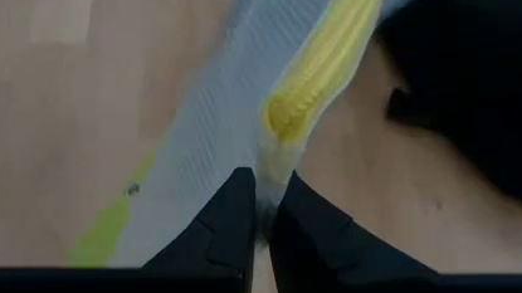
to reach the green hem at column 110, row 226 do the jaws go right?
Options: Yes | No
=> No
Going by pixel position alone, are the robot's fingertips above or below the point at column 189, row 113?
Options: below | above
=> below
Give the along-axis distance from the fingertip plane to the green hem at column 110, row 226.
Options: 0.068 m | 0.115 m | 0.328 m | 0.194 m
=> 0.115 m
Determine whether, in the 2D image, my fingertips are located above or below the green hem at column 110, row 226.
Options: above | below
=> above
